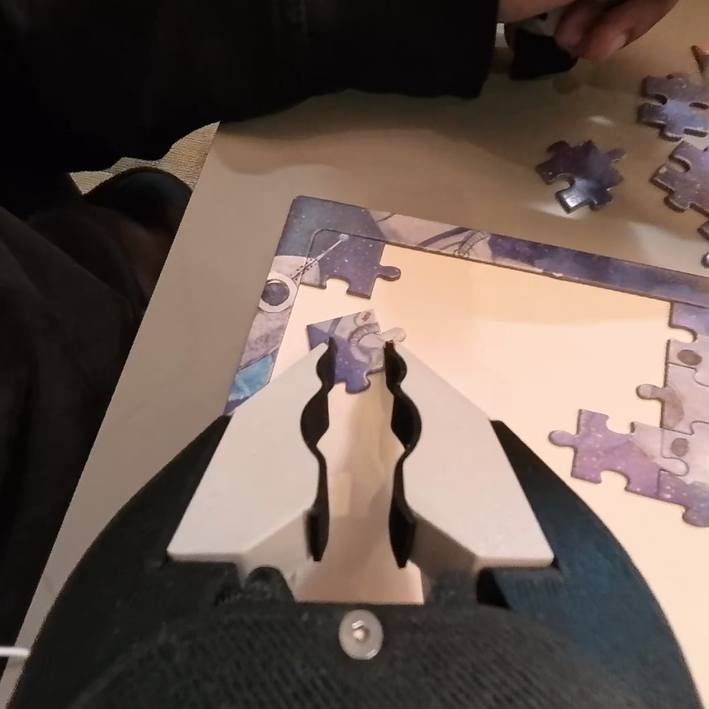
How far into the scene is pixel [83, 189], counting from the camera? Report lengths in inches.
about 12.5 in
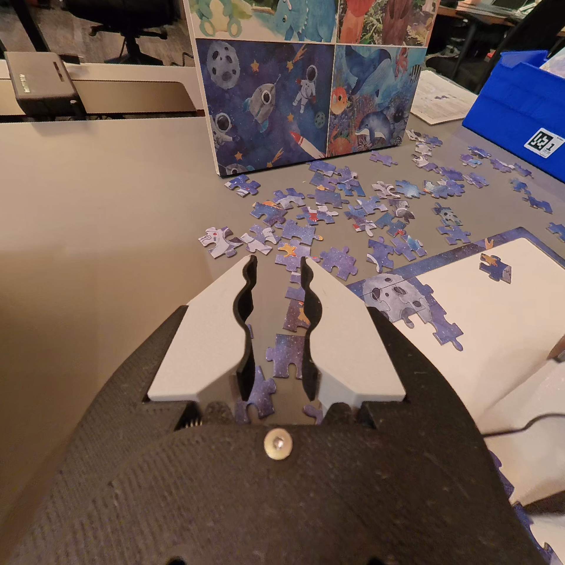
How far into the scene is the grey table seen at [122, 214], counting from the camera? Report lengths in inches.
about 8.7 in
